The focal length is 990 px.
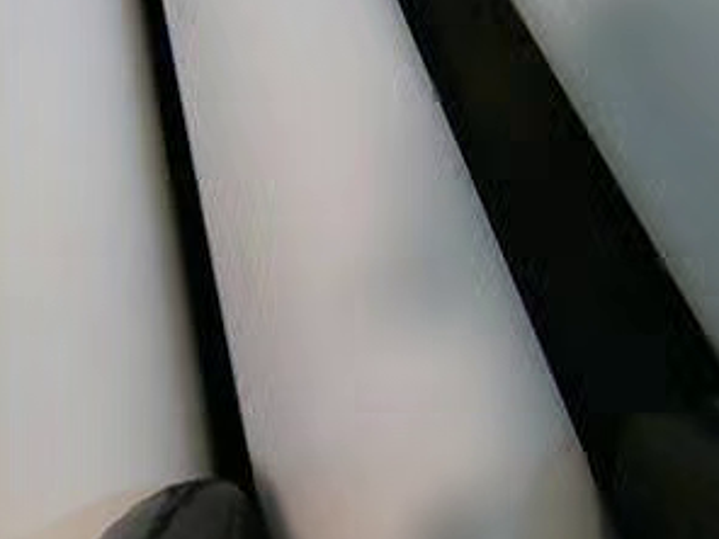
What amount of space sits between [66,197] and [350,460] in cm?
5.5

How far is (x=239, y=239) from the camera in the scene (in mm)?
119

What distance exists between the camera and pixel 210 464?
0.110 m

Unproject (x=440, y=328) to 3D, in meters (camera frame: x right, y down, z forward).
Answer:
(0.009, 0.006, 0.103)

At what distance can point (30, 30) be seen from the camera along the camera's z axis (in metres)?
0.147

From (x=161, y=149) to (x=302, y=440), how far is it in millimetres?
53

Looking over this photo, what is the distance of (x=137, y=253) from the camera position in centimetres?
12.4

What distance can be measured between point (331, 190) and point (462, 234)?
0.055 ft

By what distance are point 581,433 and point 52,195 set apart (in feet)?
0.242

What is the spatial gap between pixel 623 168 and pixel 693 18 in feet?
0.059

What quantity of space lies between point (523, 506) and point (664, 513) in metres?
0.014

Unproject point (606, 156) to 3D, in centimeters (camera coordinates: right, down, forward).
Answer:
(2.9, -1.3, 11.8)

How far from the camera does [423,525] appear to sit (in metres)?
0.093

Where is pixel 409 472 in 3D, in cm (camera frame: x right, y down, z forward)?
(0.5, 2.0, 9.6)

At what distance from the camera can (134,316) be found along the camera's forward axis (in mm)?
118

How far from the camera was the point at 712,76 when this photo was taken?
0.103 m

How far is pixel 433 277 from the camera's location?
0.351 feet

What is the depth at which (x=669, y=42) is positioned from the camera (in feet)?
0.358
